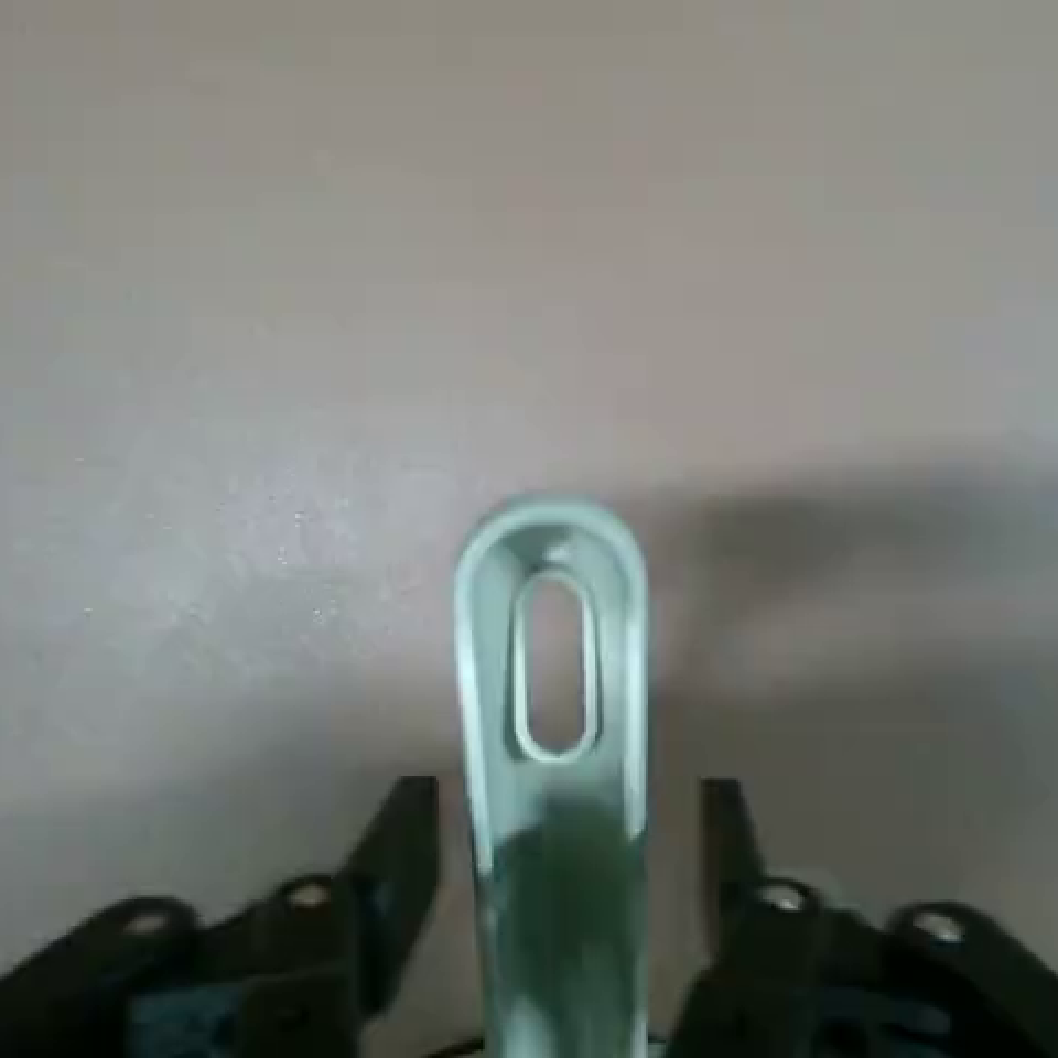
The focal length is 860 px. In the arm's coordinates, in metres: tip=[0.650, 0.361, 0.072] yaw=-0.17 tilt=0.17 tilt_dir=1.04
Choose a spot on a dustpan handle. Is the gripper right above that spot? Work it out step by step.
Dustpan handle: at (552, 704)
Where the gripper would land: (571, 818)
Error right in the picture ≈ -0.006 m
Error up in the picture ≈ 0.010 m
Picture right, in the arm's axes = (cos(yaw), sin(yaw)) = (cos(-0.17), sin(-0.17)) = (0.986, -0.169)
Picture up, in the arm's axes = (-sin(yaw), cos(yaw)) = (0.169, 0.986)
Move = error right · picture right + error up · picture up = -0.006 · (0.986, -0.169) + 0.010 · (0.169, 0.986) = (-0.004, 0.011) m
Goal = tip + move = (0.650, 0.361) + (-0.004, 0.011) = (0.646, 0.372) m
Distance to move = √((-0.004)² + 0.011²) = 0.012 m
Lined up (within 0.02 m)? 0.012 < 0.02, so yes
